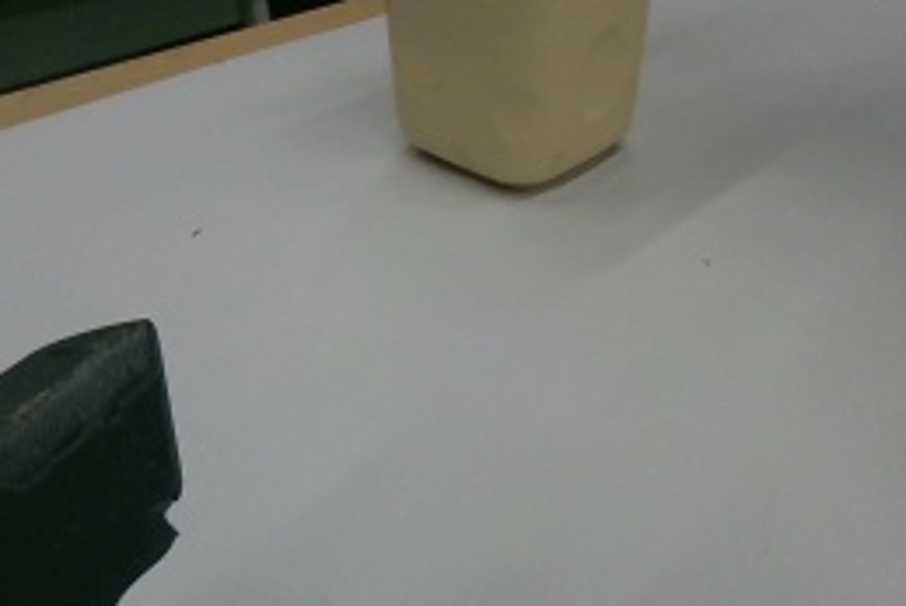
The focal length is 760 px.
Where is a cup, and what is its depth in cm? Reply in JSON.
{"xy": [519, 64], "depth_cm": 26.4}
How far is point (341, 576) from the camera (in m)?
0.171
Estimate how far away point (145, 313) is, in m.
0.244
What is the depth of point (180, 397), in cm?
21.5
